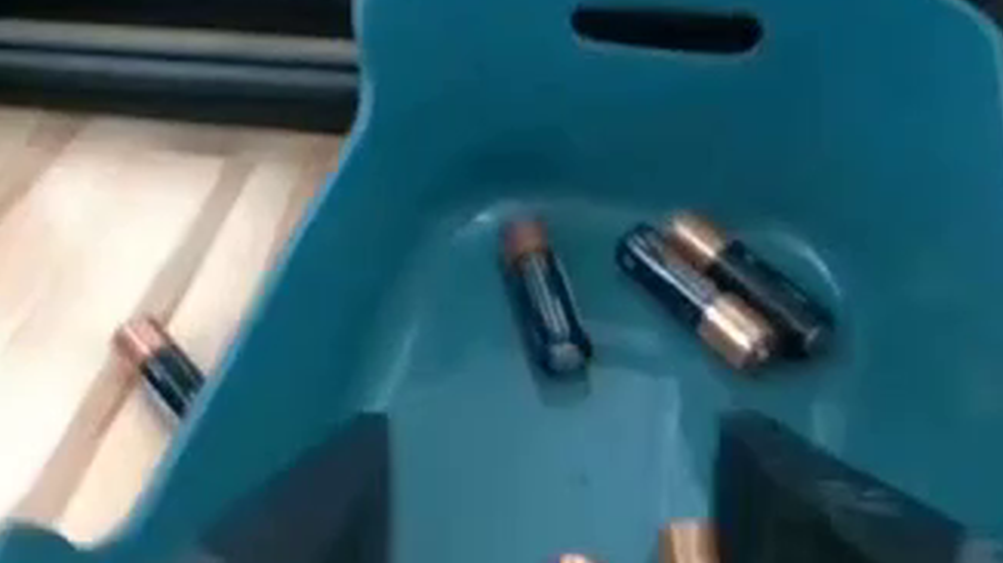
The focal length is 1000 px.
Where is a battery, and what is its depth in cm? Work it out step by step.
Pixel: (715, 253)
Edges: (674, 213), (824, 345)
Span in the image = √((824 - 674)² + (345 - 213)²) = 200 px
True span ≈ 5.2 cm
Distance from the camera = focal length · true span / span in the image = 1000 · 5.2 / 200 = 26.0 cm
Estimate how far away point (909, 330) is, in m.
0.212
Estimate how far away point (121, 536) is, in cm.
16.5
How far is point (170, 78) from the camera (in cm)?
33.5
